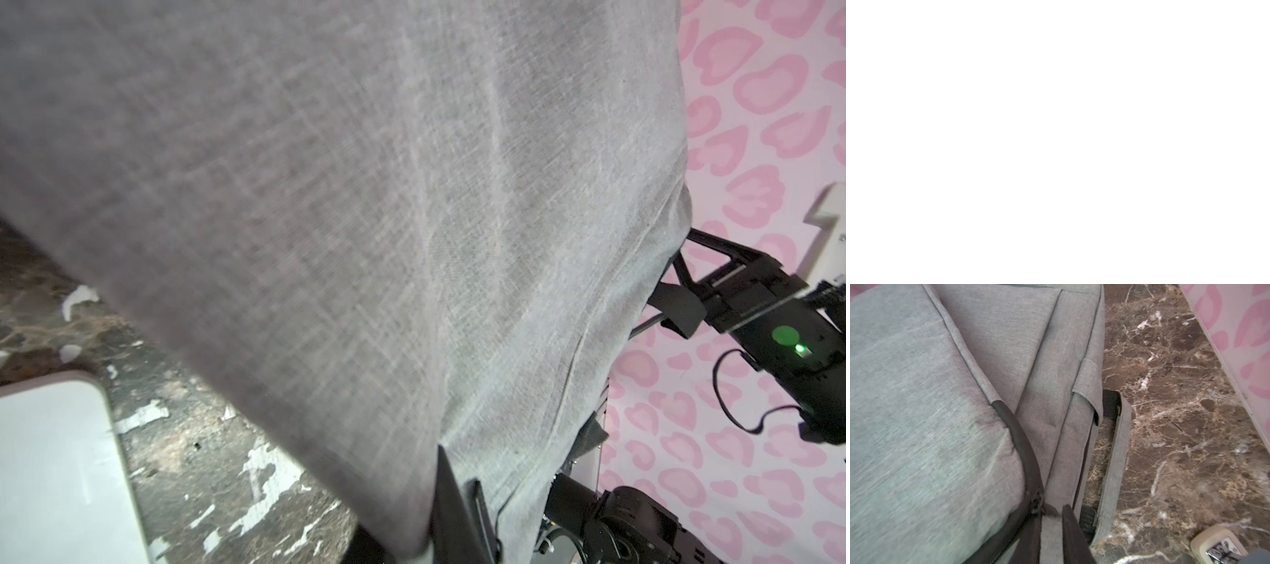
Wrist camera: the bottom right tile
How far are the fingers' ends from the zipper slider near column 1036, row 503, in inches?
0.7 inches
